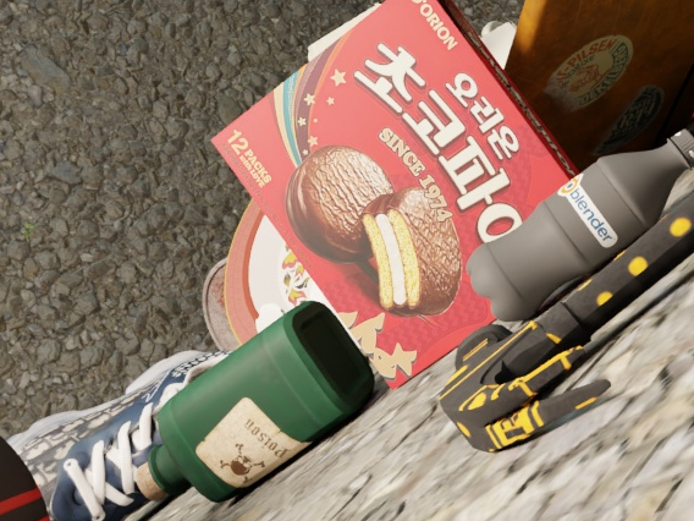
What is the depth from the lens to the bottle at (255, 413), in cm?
58.3
